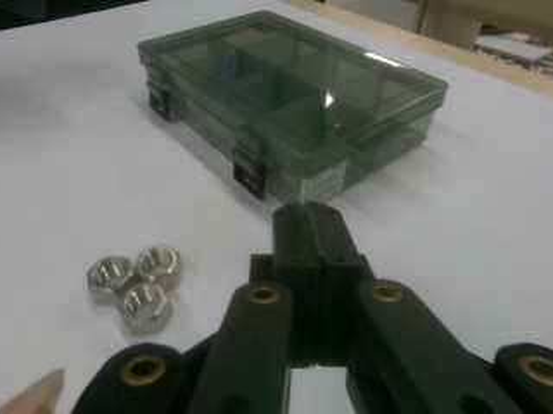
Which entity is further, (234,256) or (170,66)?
(170,66)

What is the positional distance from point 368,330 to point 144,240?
0.165 m

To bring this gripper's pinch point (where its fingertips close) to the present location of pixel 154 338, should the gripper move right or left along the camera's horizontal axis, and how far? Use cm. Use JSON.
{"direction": "left", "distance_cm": 6.0}

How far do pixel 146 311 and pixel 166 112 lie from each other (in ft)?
0.548

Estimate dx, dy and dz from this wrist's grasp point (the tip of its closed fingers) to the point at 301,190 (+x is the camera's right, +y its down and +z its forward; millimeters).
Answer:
(7, -15, 89)

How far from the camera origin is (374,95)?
0.276 meters

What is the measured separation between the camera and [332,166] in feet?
0.669

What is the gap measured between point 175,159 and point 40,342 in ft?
0.450

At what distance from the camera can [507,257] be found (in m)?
0.203

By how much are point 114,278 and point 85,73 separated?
25.2cm

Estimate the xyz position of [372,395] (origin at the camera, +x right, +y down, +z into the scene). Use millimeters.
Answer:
(17, 33, 65)

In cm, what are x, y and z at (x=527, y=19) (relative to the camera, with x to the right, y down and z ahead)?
(90.2, -67.4, 135.8)

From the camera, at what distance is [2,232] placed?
0.206 meters

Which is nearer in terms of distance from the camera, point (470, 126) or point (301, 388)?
point (301, 388)

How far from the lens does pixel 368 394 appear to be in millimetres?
66

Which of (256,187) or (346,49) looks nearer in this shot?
(256,187)

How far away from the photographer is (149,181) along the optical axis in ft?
0.787

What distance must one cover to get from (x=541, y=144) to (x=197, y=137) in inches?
10.07

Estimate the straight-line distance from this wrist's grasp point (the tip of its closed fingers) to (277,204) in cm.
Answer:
11.6

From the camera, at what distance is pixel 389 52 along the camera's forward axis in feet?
1.303

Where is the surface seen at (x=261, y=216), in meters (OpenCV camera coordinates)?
(-0.009, 0.006, 0.220)

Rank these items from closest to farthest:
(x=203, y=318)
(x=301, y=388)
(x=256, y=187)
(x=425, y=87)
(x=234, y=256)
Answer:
(x=301, y=388)
(x=203, y=318)
(x=234, y=256)
(x=256, y=187)
(x=425, y=87)

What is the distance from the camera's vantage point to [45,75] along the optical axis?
34.1 centimetres

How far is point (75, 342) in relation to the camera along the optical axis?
16.2 cm

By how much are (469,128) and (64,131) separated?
0.309 metres

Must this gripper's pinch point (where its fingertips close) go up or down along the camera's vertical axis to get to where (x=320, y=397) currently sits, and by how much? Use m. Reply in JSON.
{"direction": "down", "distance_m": 0.069}

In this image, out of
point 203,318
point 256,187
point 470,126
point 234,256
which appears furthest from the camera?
point 470,126
